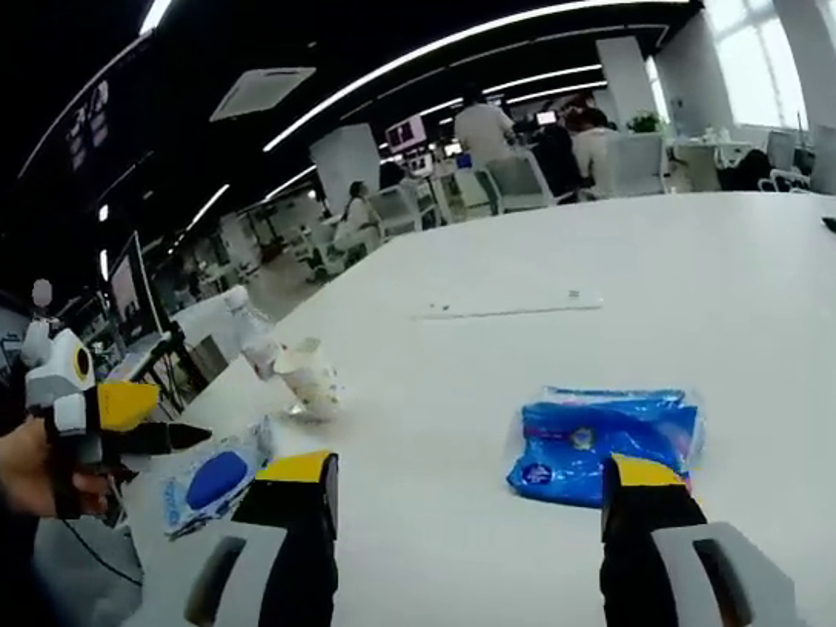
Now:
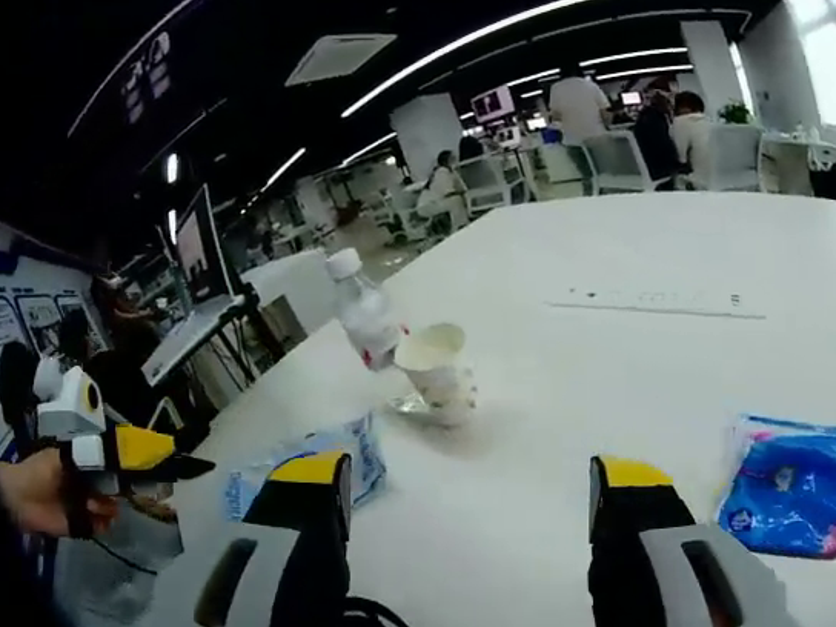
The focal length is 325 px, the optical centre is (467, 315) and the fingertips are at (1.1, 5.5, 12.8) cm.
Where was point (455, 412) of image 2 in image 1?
[323, 408]
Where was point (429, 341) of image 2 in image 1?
[298, 351]
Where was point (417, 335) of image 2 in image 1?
[293, 349]
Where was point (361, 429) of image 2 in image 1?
[259, 429]
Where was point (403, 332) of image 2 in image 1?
[281, 348]
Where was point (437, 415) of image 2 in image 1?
[312, 412]
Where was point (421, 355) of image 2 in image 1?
[290, 361]
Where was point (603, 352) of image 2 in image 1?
[445, 351]
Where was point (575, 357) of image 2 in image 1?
[422, 358]
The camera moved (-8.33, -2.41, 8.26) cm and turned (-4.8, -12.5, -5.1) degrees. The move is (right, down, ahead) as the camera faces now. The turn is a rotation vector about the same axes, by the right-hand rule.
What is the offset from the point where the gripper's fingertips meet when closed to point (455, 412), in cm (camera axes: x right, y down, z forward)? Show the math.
Same point in image 1: (323, 408)
Lens distortion: too large to triangulate
Depth by eye ~ 28.1 cm
Right of the camera ~ -1.0 cm
Down from the camera ~ 8.6 cm
Offset = (right, down, depth) - fingertips = (-1.0, 8.6, 28.1) - (1.1, 5.5, 12.8) = (-2.1, 3.1, 15.3) cm
Is that point where the fingertips would close? no
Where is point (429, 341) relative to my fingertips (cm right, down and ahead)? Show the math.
Same point in image 1: (298, 351)
Lens distortion: too large to triangulate
Depth by eye ~ 29.7 cm
Right of the camera = (x - centre x) * depth / focal length = (429 - 467) * 29.7 / 325 = -3.5 cm
Down from the camera = (y - centre y) * depth / focal length = (341 - 315) * 29.7 / 325 = 2.4 cm
Offset = (right, down, depth) - fingertips = (-3.5, 2.4, 29.7) - (1.1, 5.5, 12.8) = (-4.6, -3.1, 16.9) cm
Is that point where the fingertips would close? no
